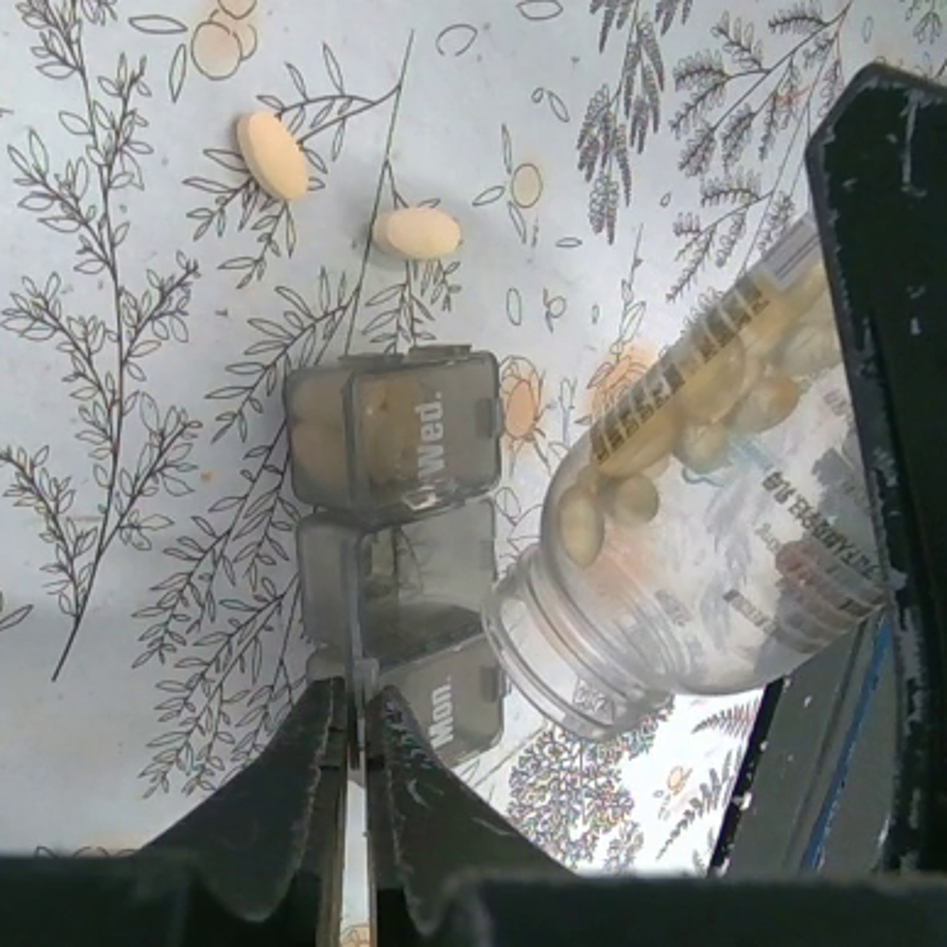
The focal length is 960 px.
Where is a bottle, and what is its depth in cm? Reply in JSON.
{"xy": [701, 556], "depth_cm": 13.8}
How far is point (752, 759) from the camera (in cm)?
33.2
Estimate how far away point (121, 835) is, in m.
0.187
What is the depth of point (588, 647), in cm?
15.7
